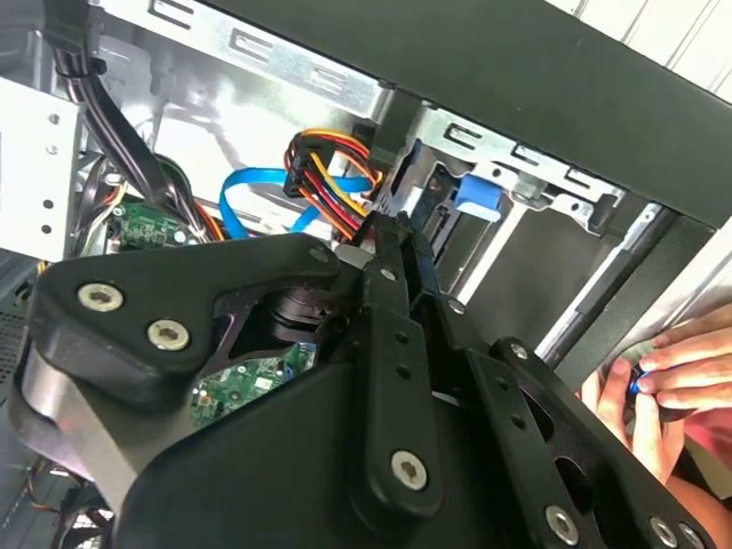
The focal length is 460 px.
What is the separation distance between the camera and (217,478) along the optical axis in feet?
0.19

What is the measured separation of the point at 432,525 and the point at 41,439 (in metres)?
0.06

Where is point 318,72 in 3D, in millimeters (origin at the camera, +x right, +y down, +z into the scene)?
(-13, -58, 132)

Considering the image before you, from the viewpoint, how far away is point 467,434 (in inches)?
3.31

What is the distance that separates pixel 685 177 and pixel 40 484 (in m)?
0.46

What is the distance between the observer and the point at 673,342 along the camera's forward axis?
40.6 cm

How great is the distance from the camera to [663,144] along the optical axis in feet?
0.48

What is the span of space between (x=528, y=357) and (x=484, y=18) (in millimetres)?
93

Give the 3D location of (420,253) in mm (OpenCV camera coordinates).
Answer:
(19, -6, 151)

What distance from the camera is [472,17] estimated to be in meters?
0.12

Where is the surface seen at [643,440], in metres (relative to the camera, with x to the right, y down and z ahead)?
(0.251, 0.151, 0.403)

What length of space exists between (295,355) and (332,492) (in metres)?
0.33

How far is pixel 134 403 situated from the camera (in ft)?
0.21

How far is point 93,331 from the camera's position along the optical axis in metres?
0.06

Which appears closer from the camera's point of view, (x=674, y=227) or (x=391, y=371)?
(x=391, y=371)

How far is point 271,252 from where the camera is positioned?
10.3 cm

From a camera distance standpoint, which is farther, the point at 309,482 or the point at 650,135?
the point at 650,135

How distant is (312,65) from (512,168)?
0.08m

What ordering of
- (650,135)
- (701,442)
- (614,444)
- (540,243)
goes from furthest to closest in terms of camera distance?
1. (701,442)
2. (540,243)
3. (650,135)
4. (614,444)

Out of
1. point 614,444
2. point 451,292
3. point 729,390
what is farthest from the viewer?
point 729,390

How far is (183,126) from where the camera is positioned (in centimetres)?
29.7

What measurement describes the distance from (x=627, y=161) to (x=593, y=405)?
1.158 feet

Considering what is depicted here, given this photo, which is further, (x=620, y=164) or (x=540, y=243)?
(x=540, y=243)
